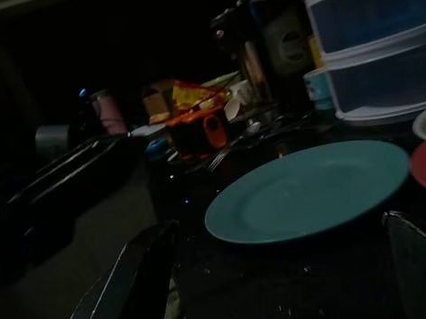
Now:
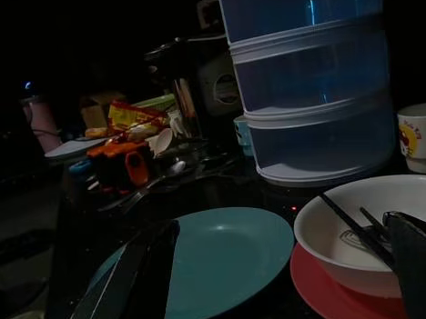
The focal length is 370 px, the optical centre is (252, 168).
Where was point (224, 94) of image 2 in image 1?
[290, 52]
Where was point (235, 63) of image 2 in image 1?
[309, 5]
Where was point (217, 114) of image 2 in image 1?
[285, 72]
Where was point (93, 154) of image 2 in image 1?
[171, 123]
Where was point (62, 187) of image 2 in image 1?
[142, 163]
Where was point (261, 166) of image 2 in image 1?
[344, 110]
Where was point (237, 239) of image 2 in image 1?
[340, 168]
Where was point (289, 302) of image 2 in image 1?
[422, 204]
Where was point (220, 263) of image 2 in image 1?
[331, 187]
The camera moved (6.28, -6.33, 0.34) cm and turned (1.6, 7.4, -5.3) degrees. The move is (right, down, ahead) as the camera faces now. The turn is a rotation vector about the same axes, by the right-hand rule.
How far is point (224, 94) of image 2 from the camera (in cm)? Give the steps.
Same point in image 1: (290, 52)
Lens distortion: small
With the camera's turn undone = (290, 52) rotated by (-1.6, -7.4, 5.3) degrees = (252, 66)
Disparity in x = 252 - 224 = 28 px
Pixels from centre = 252 - 252 = 0 px
Depth = (focal length × move right - pixels from centre × move ahead) / disparity = (370 × 6.28 - 0 × 0.34) / 28 = (2323.6 - 0) / 28 = 2323.6 / 28 = 83.0 cm
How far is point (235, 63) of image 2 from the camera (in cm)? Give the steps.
Same point in image 1: (309, 5)
Lens distortion: small
With the camera's turn undone = (309, 5) rotated by (-1.6, -7.4, 5.3) degrees = (274, 23)
Disparity in y = 23 - 63 = -40 px
Pixels from centre = 23 - 168 = -145 px
Depth = (focal length × move down - pixels from centre × move ahead) / disparity = (370 × (-6.33) - (-145) × 0.34) / (-40) = (-2342.1 - (-49.3)) / (-40) = -2292.8 / (-40) = 57.3 cm
